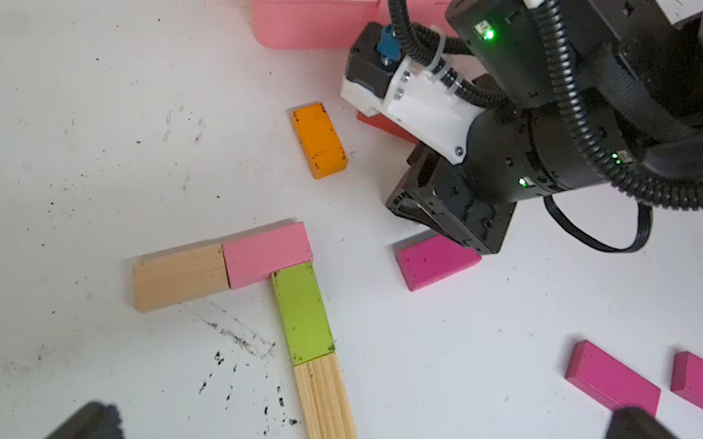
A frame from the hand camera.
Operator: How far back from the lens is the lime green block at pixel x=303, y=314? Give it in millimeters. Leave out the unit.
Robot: 349
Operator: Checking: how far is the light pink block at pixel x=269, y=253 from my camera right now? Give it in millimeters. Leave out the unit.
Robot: 360
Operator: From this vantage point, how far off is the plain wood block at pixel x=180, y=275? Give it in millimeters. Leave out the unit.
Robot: 347
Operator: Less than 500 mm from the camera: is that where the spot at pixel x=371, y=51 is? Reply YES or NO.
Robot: YES
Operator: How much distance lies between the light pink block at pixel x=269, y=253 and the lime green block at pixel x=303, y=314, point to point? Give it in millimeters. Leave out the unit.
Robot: 47
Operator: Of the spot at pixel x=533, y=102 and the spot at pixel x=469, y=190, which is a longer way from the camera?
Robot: spot at pixel x=469, y=190
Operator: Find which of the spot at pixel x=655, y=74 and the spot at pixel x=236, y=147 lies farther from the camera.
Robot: spot at pixel x=236, y=147
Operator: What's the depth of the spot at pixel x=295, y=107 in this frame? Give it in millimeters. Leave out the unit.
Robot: 422
